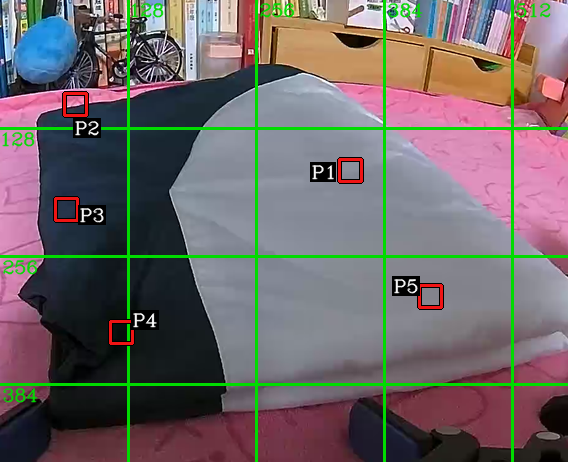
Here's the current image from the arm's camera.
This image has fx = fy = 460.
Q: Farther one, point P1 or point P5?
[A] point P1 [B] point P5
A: [A]
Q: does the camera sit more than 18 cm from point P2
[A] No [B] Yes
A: [B]
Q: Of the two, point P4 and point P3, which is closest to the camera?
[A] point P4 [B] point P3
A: [A]
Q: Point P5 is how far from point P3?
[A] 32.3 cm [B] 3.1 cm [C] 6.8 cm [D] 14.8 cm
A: [D]
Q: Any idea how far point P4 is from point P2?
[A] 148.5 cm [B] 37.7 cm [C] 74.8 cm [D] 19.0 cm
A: [B]
